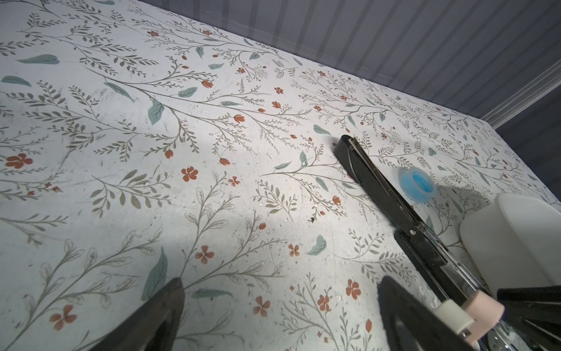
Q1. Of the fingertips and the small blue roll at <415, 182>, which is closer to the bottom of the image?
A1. The fingertips.

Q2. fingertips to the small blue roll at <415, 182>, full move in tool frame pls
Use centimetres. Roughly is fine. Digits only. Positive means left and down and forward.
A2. (-22, 6, 21)

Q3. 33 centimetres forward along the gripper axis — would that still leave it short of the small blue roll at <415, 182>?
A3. Nope.

